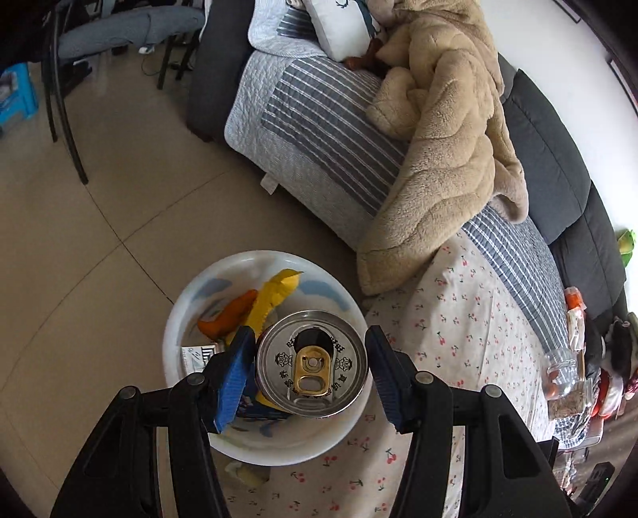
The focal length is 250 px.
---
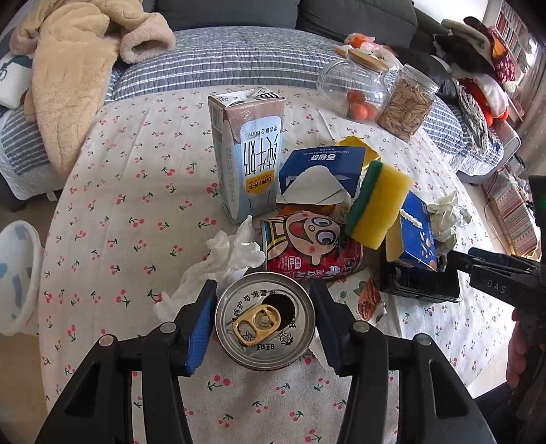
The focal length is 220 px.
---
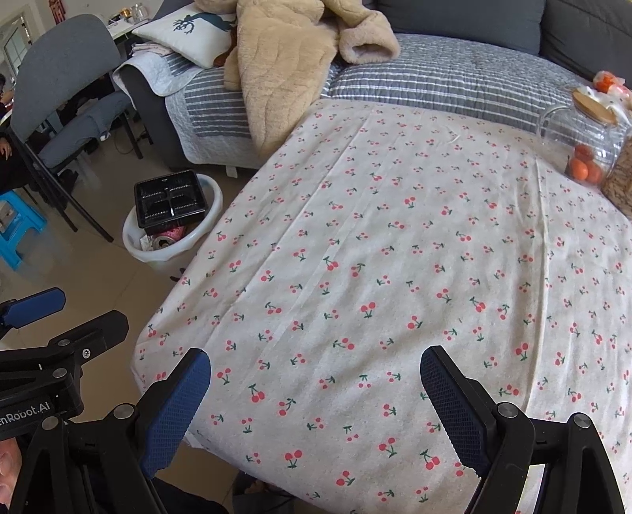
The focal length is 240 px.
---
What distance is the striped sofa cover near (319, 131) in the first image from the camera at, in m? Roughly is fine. 0.43 m
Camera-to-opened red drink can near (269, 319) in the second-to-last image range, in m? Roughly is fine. 0.09 m
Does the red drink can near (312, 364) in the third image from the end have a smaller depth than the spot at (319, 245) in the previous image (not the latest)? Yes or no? yes
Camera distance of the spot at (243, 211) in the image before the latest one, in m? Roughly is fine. 0.21 m
